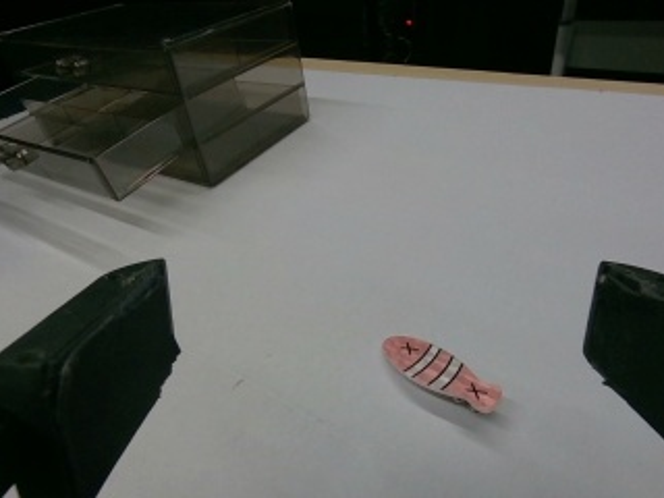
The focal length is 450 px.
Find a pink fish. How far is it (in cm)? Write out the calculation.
Position in the image: (430, 368)
Edge pixels: (385, 344), (498, 401)
Size in the image = √((498 - 385)² + (401 - 344)²) = 127 px
Actual size ≈ 5.3 cm
Depth = focal length · actual size / size in the image = 450 · 5.3 / 127 = 18.8 cm
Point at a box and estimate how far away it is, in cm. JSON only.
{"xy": [158, 90], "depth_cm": 30.5}
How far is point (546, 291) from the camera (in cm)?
21.6
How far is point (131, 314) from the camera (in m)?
0.071
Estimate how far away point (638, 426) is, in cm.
16.0
